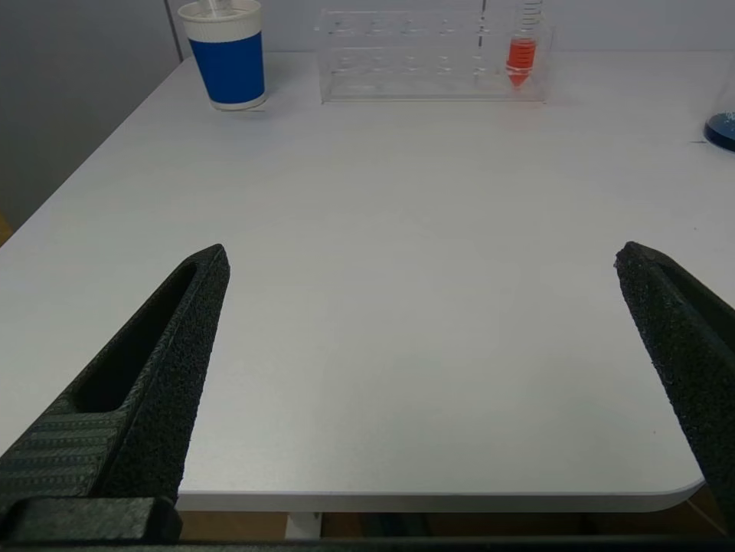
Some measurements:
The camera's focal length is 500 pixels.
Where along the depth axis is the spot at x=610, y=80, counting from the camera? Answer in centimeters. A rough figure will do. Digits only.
56
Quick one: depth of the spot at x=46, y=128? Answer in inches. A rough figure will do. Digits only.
32
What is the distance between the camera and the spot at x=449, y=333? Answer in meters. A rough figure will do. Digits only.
0.28
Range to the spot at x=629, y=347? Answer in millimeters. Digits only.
261
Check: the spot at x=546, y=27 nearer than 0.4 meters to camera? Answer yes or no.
No
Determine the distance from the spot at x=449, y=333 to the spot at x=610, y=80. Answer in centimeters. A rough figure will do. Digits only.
46
